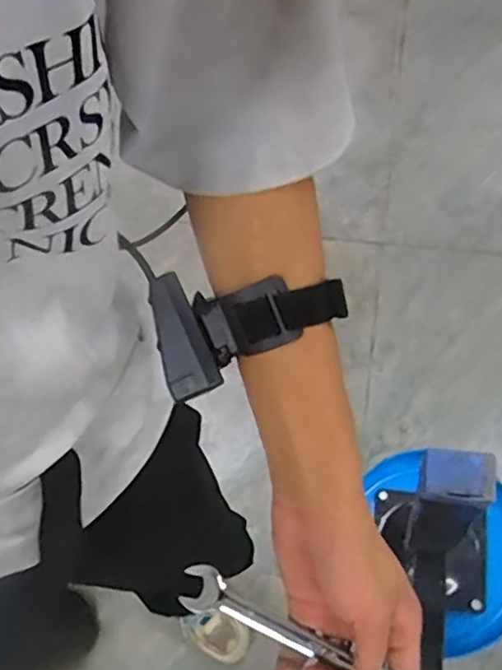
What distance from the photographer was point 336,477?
13.28 inches

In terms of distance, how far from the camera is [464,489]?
0.556 meters

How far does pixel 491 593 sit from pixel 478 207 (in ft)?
3.380

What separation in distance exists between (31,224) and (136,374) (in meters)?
0.213

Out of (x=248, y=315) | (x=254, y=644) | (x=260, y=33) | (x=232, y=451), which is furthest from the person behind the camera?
(x=232, y=451)

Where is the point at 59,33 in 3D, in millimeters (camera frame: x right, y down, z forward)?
(-56, -89, 192)

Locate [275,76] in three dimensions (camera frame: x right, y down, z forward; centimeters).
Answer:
(1.1, -11.5, 28.9)

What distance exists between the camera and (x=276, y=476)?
0.354m

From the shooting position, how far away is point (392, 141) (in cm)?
156.9

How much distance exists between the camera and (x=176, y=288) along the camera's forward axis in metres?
0.353

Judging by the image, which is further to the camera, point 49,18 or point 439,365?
point 439,365

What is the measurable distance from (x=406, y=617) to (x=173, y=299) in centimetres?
21.8

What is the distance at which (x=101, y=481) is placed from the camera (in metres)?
0.450

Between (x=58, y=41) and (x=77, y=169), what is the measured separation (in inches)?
1.92

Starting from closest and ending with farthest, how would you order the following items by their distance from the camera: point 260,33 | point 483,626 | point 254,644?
1. point 260,33
2. point 483,626
3. point 254,644

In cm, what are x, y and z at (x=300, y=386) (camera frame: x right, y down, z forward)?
(2.7, 2.8, 34.0)

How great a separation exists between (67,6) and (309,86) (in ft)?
0.426

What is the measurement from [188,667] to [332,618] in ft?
3.099

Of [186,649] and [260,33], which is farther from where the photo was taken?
[186,649]

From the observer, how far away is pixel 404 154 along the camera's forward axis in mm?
1559

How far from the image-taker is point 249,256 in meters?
0.335

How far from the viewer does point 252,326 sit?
1.106ft

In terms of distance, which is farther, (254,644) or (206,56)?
(254,644)
